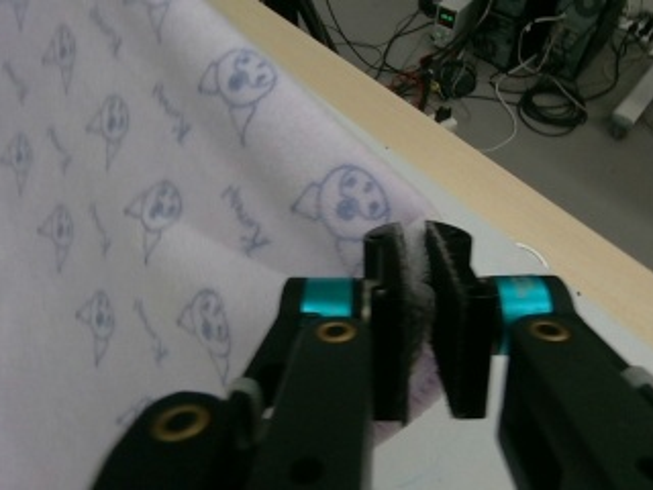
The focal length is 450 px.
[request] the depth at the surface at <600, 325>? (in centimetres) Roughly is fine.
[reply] About 30 cm.
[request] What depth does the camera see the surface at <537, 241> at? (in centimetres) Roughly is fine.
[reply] About 35 cm.
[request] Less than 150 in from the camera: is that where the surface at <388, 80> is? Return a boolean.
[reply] True
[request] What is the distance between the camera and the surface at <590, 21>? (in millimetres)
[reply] About 1335 mm.
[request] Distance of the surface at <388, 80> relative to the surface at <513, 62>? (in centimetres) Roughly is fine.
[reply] About 45 cm.
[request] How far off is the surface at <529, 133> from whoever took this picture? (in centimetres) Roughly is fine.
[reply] About 136 cm.
